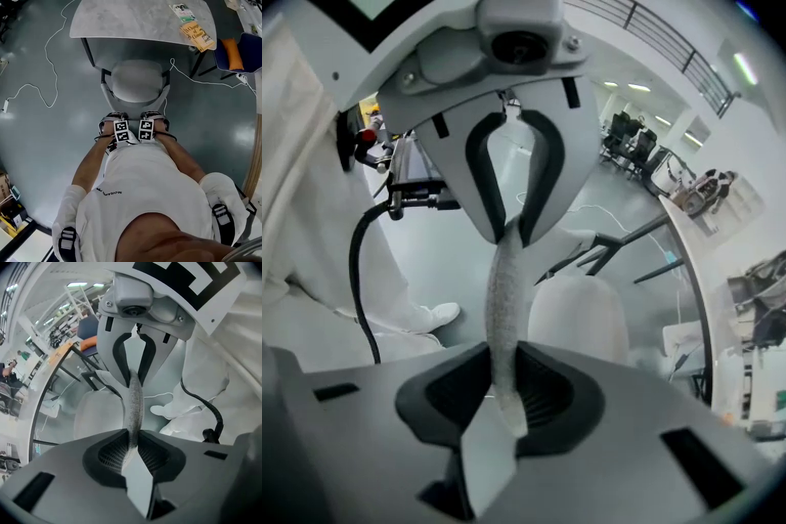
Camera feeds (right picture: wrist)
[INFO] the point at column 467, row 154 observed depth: 6cm.
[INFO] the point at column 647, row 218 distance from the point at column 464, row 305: 276cm.
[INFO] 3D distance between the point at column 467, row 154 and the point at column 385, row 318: 53cm.
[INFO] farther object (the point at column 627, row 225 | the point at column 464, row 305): The point at column 627, row 225.
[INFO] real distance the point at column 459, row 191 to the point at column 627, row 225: 218cm.
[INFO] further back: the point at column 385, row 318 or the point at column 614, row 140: The point at column 614, row 140.
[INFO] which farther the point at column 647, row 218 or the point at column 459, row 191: The point at column 647, row 218.
